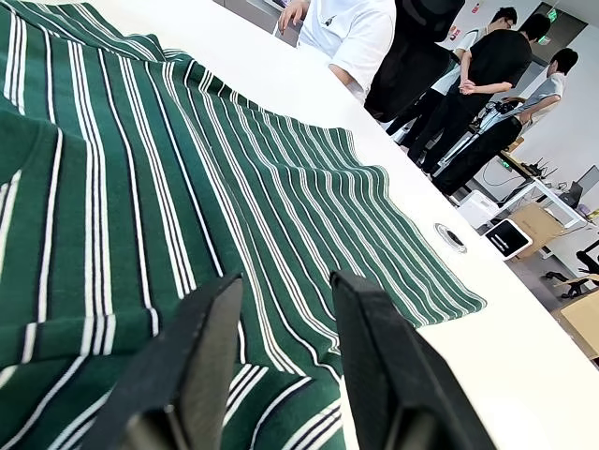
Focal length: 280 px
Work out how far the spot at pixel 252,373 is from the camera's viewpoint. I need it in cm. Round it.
about 13 cm
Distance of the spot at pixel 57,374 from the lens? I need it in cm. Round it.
about 10 cm
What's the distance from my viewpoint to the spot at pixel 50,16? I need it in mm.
about 244 mm
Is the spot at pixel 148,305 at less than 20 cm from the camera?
yes
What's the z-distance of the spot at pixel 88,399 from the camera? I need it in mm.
about 100 mm
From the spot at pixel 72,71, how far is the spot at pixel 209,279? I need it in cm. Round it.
about 20 cm
